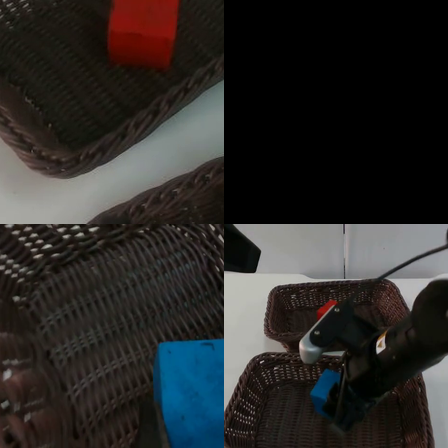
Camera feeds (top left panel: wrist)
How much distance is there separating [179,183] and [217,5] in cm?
19.3

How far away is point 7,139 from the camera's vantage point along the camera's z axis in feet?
1.273

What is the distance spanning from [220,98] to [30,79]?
152 millimetres

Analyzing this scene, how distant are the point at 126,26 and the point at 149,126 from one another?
3.24 inches

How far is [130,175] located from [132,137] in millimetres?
68

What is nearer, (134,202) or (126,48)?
(134,202)

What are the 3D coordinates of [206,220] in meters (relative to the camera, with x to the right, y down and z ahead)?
(0.064, 0.073, 0.403)

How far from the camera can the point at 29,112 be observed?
44.8 cm

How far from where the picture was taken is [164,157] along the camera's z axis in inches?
17.89

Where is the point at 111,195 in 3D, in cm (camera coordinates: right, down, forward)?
(0.0, 6.1, 44.1)

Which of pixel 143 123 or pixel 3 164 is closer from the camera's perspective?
pixel 143 123

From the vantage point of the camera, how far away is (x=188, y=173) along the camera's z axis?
383mm

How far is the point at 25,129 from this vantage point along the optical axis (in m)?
0.391

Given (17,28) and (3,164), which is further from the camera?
(17,28)

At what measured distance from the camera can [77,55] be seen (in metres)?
0.481

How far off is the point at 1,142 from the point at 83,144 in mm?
65

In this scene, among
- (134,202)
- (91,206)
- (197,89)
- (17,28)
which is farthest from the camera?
(17,28)

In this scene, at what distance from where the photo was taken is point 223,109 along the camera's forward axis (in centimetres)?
47.4

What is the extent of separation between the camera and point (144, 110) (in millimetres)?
396

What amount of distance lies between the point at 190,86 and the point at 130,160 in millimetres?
83

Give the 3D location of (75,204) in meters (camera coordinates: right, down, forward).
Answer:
(-0.026, 0.067, 0.438)

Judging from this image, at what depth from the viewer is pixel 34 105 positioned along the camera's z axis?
1.505 feet

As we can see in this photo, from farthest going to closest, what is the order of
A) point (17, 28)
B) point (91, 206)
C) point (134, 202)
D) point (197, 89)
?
point (17, 28)
point (91, 206)
point (197, 89)
point (134, 202)
